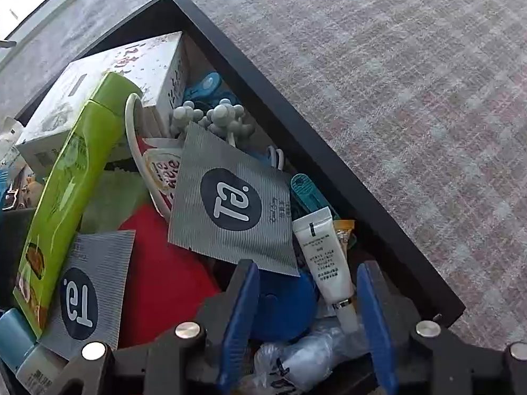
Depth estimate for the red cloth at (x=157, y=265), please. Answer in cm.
13.2 centimeters
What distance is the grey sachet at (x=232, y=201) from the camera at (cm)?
16.5 centimeters
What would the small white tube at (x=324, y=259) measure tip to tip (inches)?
2.7 inches
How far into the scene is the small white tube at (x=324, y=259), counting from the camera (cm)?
16.9 centimeters
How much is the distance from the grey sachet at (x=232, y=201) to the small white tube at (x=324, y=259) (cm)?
5.7 centimeters
